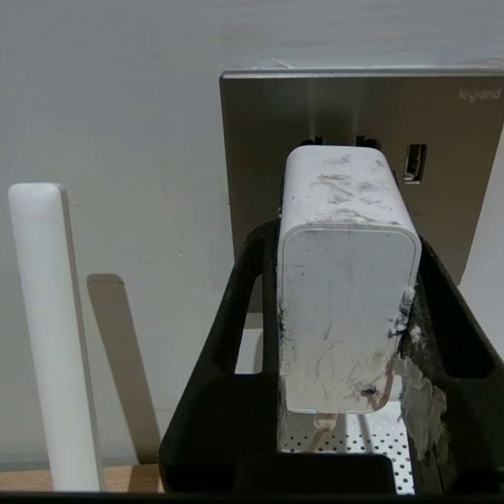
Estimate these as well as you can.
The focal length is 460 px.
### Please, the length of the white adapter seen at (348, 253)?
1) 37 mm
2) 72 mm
2

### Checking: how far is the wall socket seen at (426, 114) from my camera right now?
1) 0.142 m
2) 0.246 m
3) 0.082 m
1

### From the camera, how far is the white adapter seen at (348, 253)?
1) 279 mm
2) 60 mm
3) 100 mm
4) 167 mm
3

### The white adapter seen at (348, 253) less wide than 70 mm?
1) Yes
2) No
1

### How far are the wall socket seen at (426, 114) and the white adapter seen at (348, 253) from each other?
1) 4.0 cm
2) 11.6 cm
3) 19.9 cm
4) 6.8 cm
4

